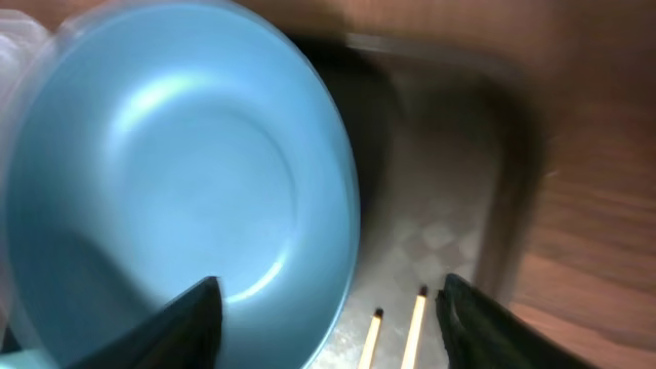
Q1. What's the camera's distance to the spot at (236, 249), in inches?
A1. 7.3 in

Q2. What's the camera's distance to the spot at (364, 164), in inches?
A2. 6.7 in

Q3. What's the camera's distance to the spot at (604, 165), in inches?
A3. 5.7 in

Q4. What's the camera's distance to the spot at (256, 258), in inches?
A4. 7.2 in

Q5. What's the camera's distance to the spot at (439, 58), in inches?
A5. 6.4 in

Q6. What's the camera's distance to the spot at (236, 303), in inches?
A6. 7.3 in

